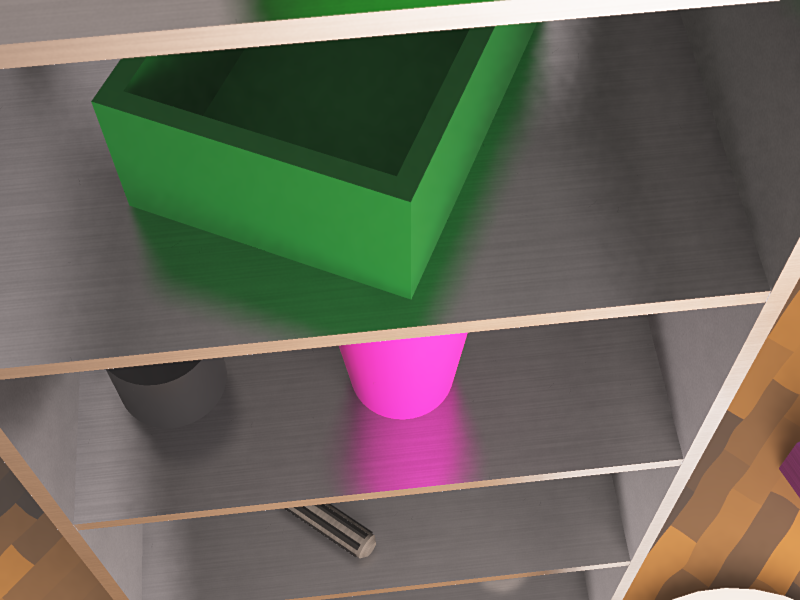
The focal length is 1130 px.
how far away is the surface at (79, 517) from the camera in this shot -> 50.4 cm
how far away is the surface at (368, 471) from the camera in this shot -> 51.3 cm
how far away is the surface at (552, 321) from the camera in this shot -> 39.1 cm
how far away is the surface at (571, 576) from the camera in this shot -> 78.5 cm
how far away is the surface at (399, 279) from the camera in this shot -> 38.1 cm
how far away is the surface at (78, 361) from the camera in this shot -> 37.8 cm
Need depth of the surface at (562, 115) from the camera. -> 43.0 cm
